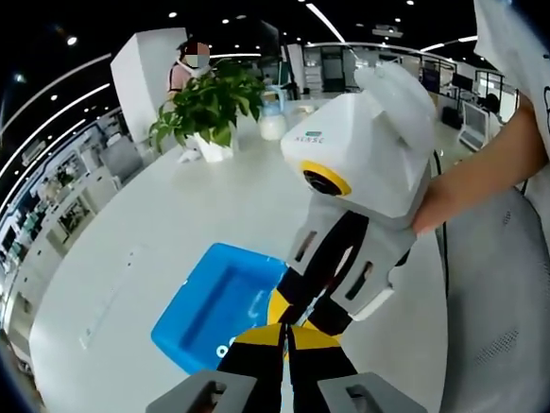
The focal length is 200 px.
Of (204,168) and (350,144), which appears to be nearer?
(350,144)

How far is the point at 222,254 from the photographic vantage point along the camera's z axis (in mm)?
286

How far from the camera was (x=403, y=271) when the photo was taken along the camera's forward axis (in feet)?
0.783

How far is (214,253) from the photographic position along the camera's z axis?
0.916ft

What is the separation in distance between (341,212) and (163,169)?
86.6 centimetres

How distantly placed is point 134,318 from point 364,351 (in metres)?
0.371

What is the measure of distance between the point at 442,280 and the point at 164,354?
1.410 feet

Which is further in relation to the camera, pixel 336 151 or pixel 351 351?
pixel 351 351

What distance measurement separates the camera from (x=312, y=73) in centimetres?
477.5

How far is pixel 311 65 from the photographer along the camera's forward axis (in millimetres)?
4678

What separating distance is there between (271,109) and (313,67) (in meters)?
5.534

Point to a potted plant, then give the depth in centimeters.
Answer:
[206, 106], 47.4 centimeters

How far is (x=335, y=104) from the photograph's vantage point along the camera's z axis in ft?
0.289

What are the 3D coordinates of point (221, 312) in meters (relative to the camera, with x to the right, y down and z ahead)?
(-0.078, 0.148, 0.249)

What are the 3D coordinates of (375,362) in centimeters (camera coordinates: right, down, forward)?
(11.3, 17.6, 15.5)

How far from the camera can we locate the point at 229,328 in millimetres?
227

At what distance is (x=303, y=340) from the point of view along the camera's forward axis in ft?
0.272

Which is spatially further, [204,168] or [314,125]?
[204,168]
